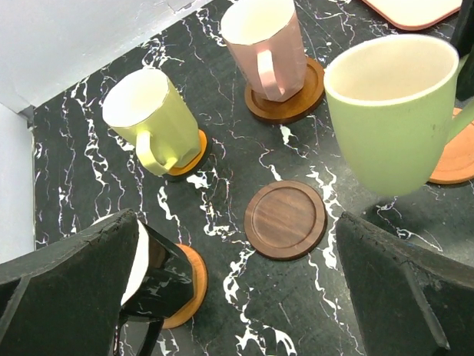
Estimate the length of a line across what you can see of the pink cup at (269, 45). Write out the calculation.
Real span ≈ 7.8 cm
Endpoints: (231, 53), (301, 39)
Span in the image = sqrt((301 - 231)^2 + (53 - 39)^2) = 71 px
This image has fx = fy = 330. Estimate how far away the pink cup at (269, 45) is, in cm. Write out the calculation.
Depth = focal length * real span / span in the image = 330 * 7.8 / 71 = 36.3 cm
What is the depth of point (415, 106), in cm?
19.3
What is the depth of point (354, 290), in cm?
12.6
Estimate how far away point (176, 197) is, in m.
0.426
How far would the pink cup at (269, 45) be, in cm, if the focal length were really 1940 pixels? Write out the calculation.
Depth = focal length * real span / span in the image = 1940 * 7.8 / 71 = 213.1 cm
